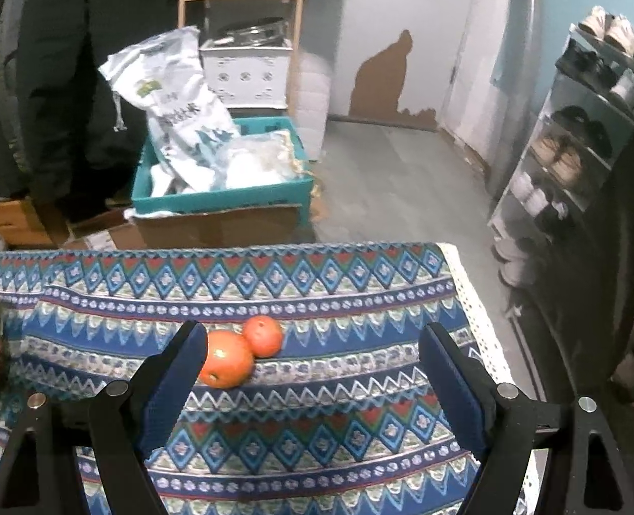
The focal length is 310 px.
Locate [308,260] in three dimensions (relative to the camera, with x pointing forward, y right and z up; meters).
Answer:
(0.400, -0.011, -0.004)

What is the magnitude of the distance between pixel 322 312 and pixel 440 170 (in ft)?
4.160

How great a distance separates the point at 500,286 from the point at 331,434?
2.935 ft

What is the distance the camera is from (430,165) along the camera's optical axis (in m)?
1.407

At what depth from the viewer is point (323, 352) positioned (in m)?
0.346

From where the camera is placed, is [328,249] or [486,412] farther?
[328,249]

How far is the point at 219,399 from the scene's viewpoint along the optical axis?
0.294m

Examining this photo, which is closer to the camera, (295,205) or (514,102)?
(295,205)

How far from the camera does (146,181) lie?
21.96 inches

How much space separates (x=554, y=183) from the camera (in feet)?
2.548

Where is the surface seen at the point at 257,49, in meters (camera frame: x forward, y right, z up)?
(0.595, -0.137, 0.478)

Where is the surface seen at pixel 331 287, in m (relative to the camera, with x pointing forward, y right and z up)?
(0.391, 0.018, -0.038)

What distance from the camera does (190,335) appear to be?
96mm

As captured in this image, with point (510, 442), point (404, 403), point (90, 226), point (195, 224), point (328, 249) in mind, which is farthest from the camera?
point (90, 226)

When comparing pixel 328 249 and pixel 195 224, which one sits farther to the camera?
pixel 195 224

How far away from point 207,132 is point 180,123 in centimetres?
7.0

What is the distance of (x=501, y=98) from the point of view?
122.2 centimetres

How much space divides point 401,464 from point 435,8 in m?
1.783

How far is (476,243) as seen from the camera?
106.7cm

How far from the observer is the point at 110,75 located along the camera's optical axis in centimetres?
38.7

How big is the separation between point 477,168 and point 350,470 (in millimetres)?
1616

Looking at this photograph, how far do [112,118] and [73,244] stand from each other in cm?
35.3

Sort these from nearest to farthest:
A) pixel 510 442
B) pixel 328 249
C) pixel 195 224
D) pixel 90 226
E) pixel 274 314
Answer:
pixel 510 442 < pixel 274 314 < pixel 328 249 < pixel 195 224 < pixel 90 226
